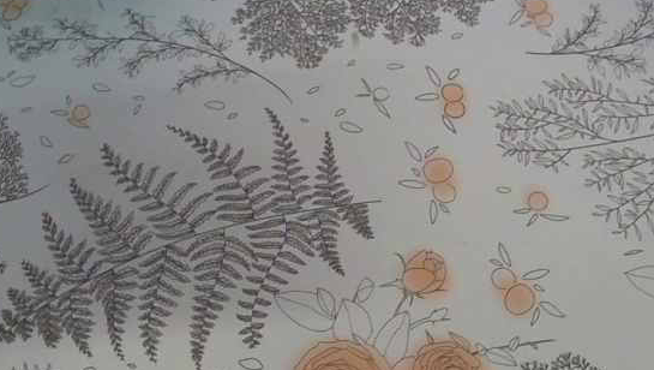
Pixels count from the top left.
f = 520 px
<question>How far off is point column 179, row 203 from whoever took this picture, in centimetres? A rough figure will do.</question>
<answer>21 cm, roughly.</answer>
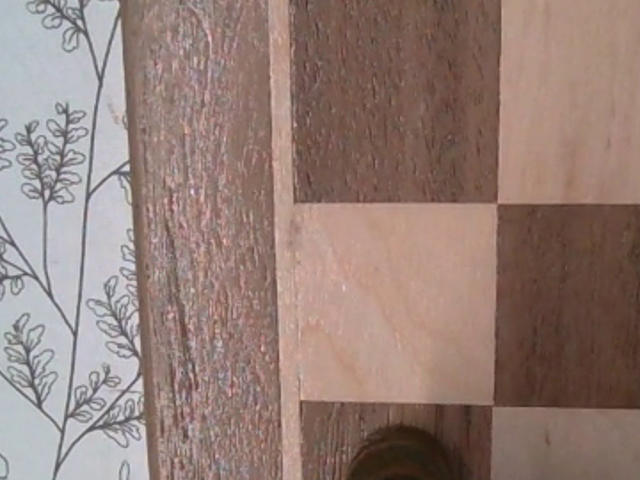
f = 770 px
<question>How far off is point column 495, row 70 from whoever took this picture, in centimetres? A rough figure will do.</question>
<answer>11 cm, roughly.</answer>
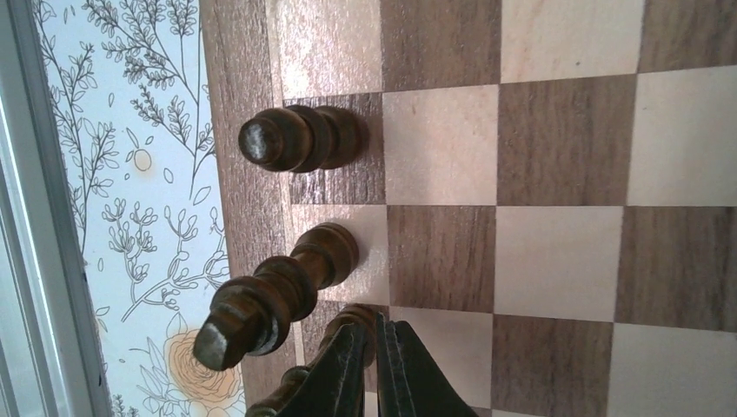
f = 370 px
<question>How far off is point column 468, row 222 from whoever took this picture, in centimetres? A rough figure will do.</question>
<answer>10 cm, roughly.</answer>
